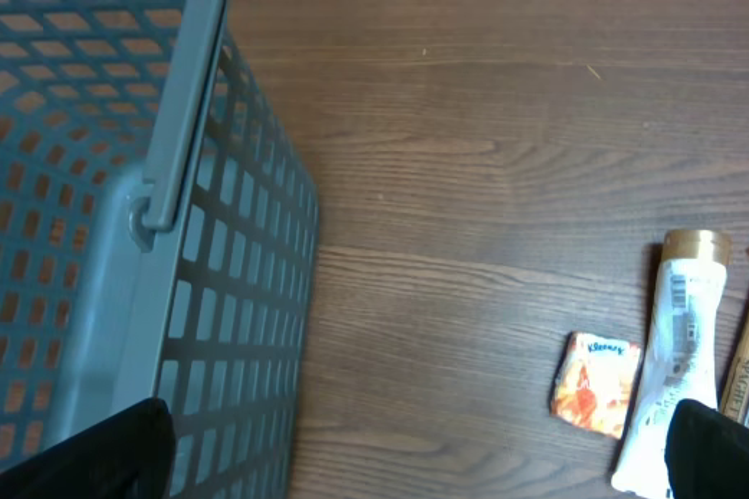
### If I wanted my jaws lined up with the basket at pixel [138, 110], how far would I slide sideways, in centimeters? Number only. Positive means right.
-23.7

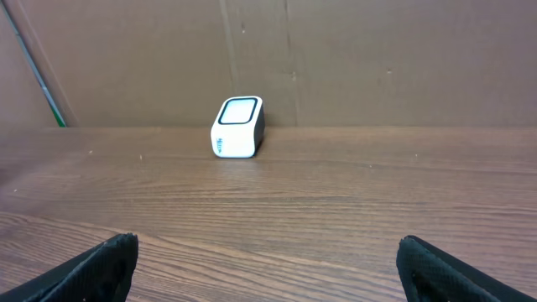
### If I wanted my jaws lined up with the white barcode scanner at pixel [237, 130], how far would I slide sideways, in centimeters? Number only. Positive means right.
-5.7

